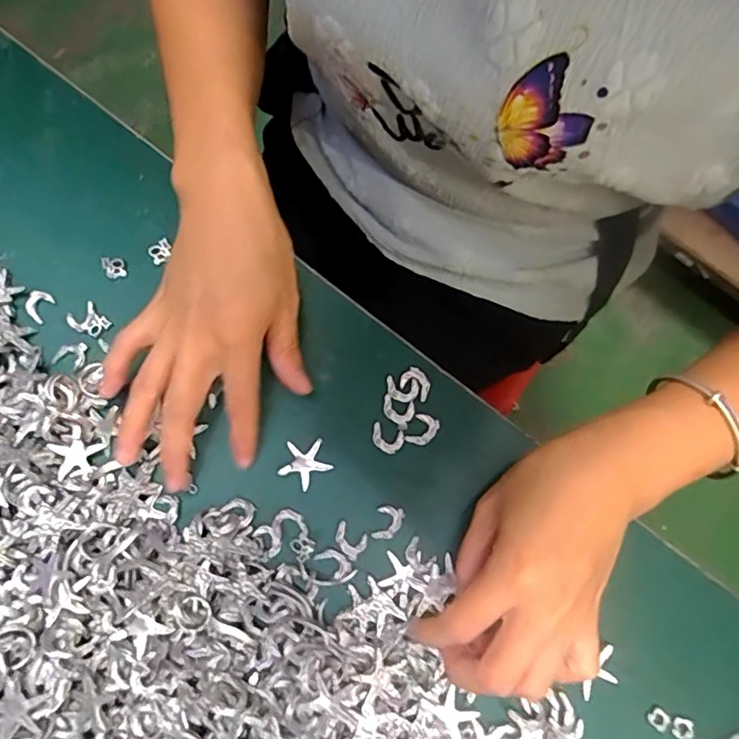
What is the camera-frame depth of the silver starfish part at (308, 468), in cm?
32.1
